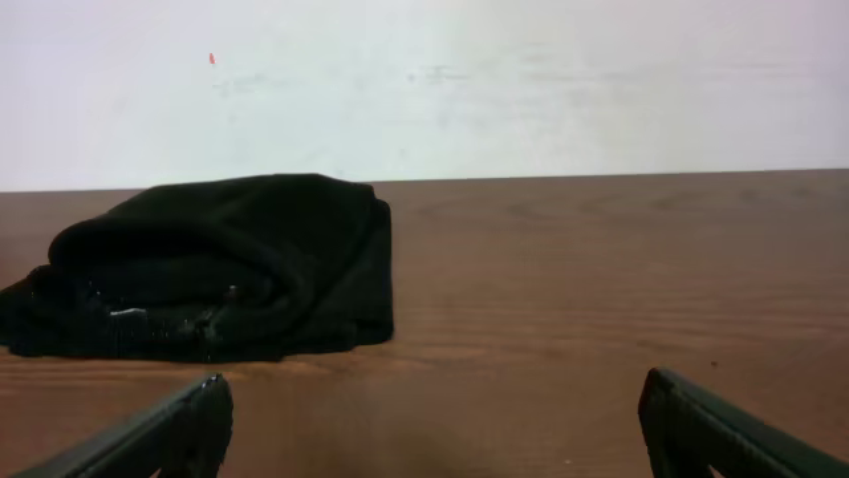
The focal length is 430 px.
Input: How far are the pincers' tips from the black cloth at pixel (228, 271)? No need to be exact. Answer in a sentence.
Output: From the end effector fingertips to the black cloth it is 11 in.
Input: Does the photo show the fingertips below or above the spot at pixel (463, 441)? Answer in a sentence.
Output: The fingertips appear above the spot at pixel (463, 441) in the photo.
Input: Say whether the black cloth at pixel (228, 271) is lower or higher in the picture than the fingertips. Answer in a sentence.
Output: The black cloth at pixel (228, 271) is higher in the picture.
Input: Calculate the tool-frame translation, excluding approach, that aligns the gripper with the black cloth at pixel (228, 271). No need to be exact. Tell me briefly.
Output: Move 6 in to the left and 4 in down.
